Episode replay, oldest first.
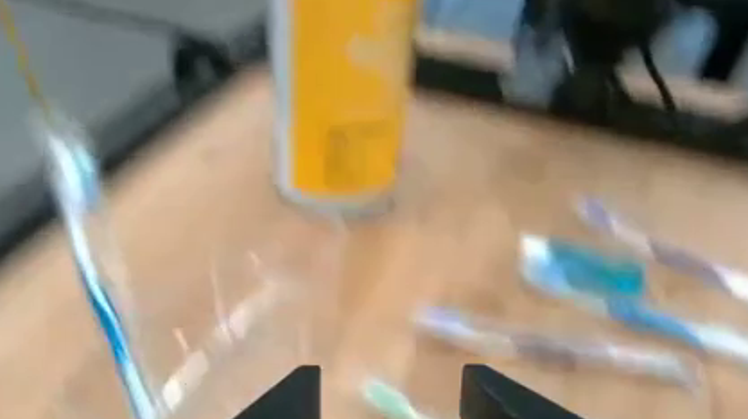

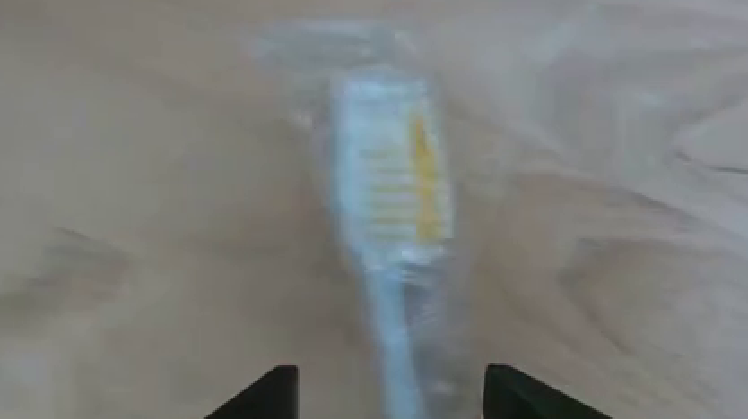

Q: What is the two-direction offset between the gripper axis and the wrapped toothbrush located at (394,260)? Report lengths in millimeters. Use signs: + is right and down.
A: (1, -20)
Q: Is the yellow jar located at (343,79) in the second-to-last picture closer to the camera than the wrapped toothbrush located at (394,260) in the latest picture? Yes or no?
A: no
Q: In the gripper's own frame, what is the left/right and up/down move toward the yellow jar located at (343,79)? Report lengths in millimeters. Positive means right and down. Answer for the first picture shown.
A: (-5, -51)
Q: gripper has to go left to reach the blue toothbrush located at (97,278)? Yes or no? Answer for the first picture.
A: yes
